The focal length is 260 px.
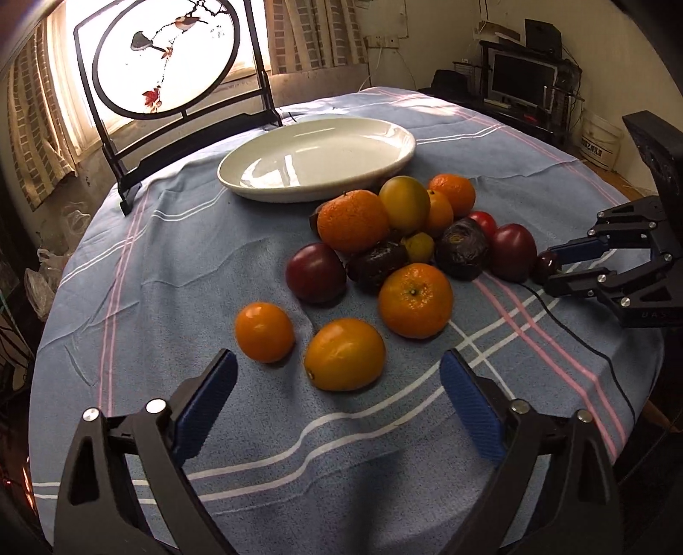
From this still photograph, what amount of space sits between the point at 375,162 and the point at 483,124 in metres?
0.315

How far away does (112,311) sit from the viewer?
194 millimetres

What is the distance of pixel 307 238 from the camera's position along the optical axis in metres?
0.219

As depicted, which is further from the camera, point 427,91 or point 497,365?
point 427,91

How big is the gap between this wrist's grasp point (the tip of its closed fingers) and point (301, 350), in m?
0.026

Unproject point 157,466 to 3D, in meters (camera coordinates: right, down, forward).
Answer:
(-0.043, 0.044, 0.039)

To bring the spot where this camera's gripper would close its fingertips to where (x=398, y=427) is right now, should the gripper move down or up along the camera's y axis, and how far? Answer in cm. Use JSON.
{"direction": "down", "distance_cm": 3.8}

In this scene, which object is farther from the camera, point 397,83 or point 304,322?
point 397,83

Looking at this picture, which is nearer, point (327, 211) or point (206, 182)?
point (327, 211)

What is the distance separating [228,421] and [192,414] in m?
0.071

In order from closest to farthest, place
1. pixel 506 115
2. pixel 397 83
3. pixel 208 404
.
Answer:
pixel 208 404, pixel 506 115, pixel 397 83

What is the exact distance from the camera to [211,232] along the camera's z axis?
0.817ft

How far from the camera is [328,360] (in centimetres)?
11.6

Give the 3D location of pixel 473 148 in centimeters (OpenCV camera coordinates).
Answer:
(21.1, -20.6, 33.4)

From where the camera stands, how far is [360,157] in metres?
0.317

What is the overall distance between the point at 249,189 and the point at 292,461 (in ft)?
0.734

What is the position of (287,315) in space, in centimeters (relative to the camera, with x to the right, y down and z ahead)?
(-3.2, 2.2, 16.4)

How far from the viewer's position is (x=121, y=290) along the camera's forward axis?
211 millimetres

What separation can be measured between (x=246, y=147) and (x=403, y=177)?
0.286m

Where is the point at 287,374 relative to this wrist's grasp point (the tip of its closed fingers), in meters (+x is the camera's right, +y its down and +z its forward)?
(-0.028, 0.018, 0.008)

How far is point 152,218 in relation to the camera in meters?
0.267

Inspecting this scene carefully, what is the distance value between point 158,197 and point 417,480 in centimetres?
47.3

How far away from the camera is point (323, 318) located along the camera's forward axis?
165 mm

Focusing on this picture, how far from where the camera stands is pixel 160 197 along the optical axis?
0.315 meters

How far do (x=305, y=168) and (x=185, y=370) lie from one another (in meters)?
0.269

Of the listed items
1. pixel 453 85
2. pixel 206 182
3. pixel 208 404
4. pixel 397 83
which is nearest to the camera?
pixel 208 404

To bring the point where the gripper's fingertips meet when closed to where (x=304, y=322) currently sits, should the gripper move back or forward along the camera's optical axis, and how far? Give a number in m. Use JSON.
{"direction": "forward", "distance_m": 0.028}
